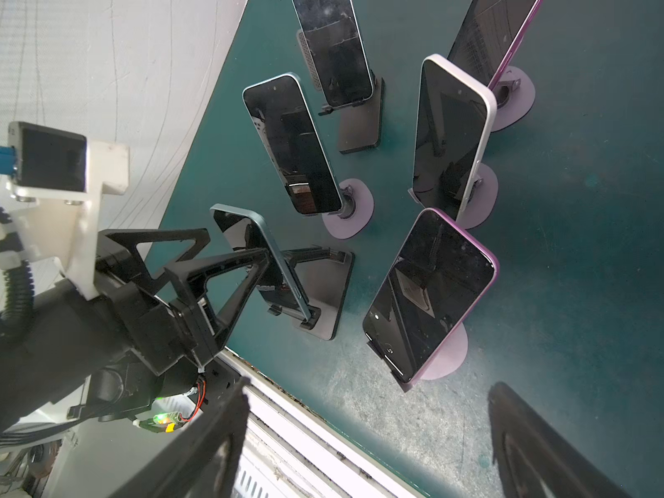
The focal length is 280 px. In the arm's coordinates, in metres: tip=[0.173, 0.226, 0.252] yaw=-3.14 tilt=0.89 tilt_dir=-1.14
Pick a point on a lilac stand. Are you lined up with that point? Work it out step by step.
Lilac stand: at (452, 358)
Where the gripper would land, going straight down: (467, 356)
Error right in the picture ≈ -0.016 m
Error up in the picture ≈ -0.002 m
Picture right, in the arm's axes = (cos(yaw), sin(yaw)) = (cos(-3.14), sin(-3.14)) = (-1.000, -0.002)
Picture up, in the arm's axes = (-sin(yaw), cos(yaw)) = (0.002, -1.000)
Move = error right × picture right + error up × picture up = -0.016 × (-1.000, -0.002) + (-0.002) × (0.002, -1.000) = (0.016, 0.002) m
New position = tip + move = (0.173, 0.226) + (0.016, 0.002) = (0.189, 0.228) m
Length of the move = √(0.016² + 0.002²) = 0.016 m
Lined up (within 0.02 m)? 0.016 < 0.02, so yes
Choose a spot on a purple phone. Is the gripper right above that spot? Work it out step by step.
Purple phone: at (430, 293)
Where the gripper would land, going straight down: (467, 356)
Error right in the picture ≈ -0.007 m
Error up in the picture ≈ 0.049 m
Picture right, in the arm's axes = (cos(yaw), sin(yaw)) = (cos(-3.14), sin(-3.14)) = (-1.000, -0.002)
Picture up, in the arm's axes = (-sin(yaw), cos(yaw)) = (0.002, -1.000)
Move = error right × picture right + error up × picture up = -0.007 × (-1.000, -0.002) + 0.049 × (0.002, -1.000) = (0.007, -0.049) m
New position = tip + move = (0.173, 0.226) + (0.007, -0.049) = (0.180, 0.177) m
Length of the move = √(0.007² + (-0.049)²) = 0.049 m
Lined up (within 0.02 m)? 0.049 ≥ 0.02, so no
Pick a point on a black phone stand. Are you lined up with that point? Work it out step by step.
Black phone stand: at (326, 298)
Where the gripper would land, going straight down: (467, 356)
Error right in the picture ≈ -0.176 m
Error up in the picture ≈ 0.067 m
Picture right, in the arm's axes = (cos(yaw), sin(yaw)) = (cos(-3.14), sin(-3.14)) = (-1.000, -0.002)
Picture up, in the arm's axes = (-sin(yaw), cos(yaw)) = (0.002, -1.000)
Move = error right × picture right + error up × picture up = -0.176 × (-1.000, -0.002) + 0.067 × (0.002, -1.000) = (0.176, -0.067) m
New position = tip + move = (0.173, 0.226) + (0.176, -0.067) = (0.349, 0.159) m
Length of the move = √(0.176² + (-0.067)²) = 0.188 m
Lined up (within 0.02 m)? 0.188 ≥ 0.02, so no
